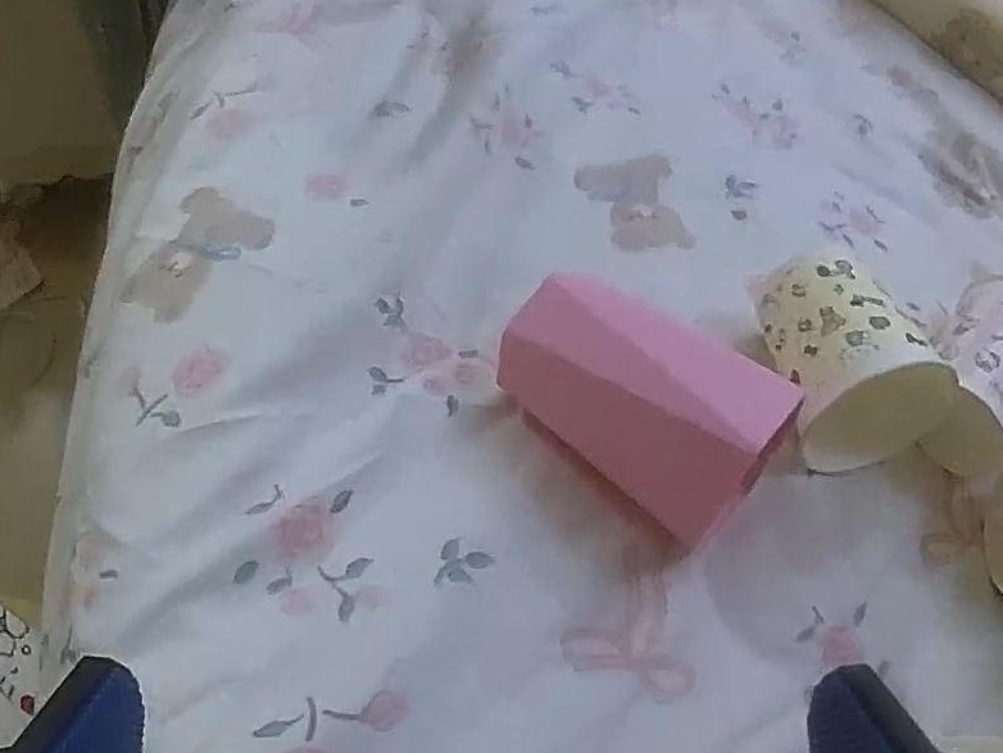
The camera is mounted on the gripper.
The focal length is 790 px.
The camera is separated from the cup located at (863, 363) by 9.9 in.
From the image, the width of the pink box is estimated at 2.2 in.
